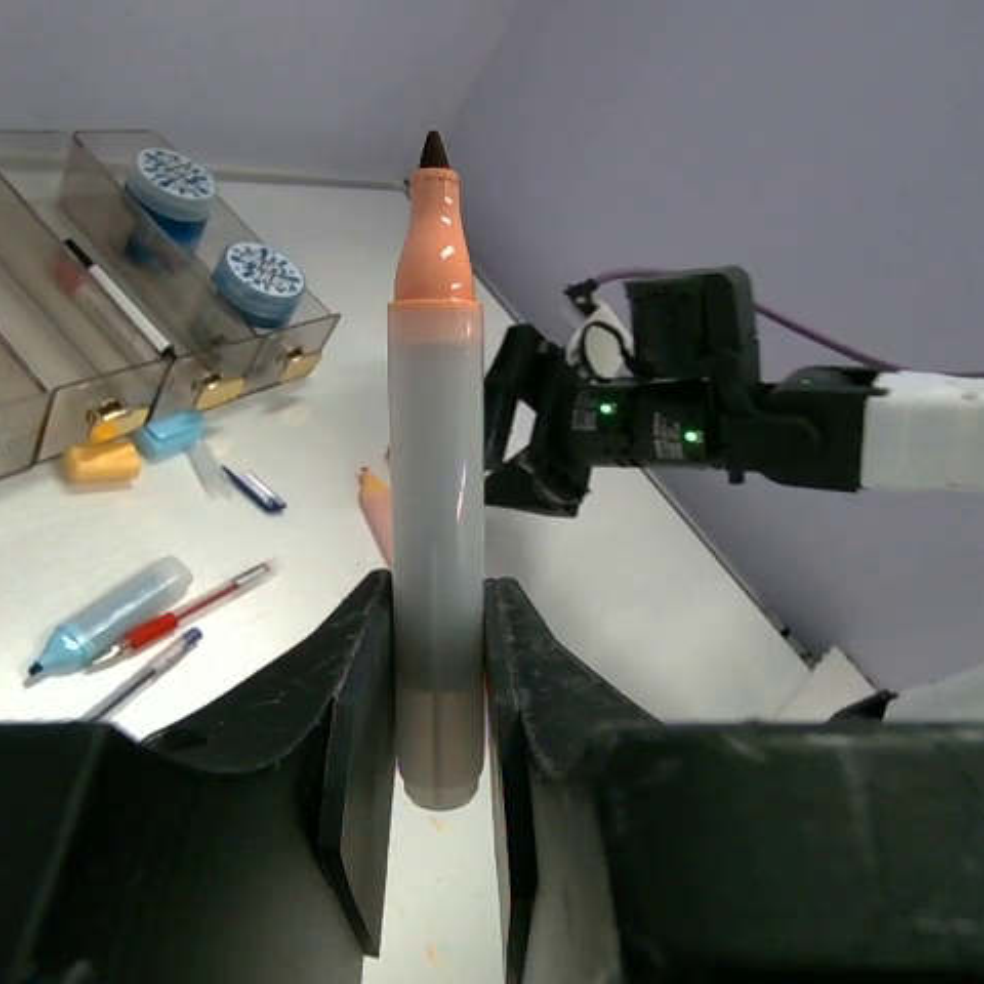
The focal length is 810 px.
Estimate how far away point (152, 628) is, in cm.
43.6
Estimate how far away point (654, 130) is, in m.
0.81
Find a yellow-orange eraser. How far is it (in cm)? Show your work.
Position in the image: (89, 462)
Opposite edges: (66, 467), (139, 458)
Apparent span = √((139 - 66)² + (467 - 458)²) = 74 px
True span ≈ 4.1 cm
Distance = focal length × true span / apparent span = 810 × 4.1 / 74 = 44.9 cm
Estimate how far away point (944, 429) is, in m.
0.41
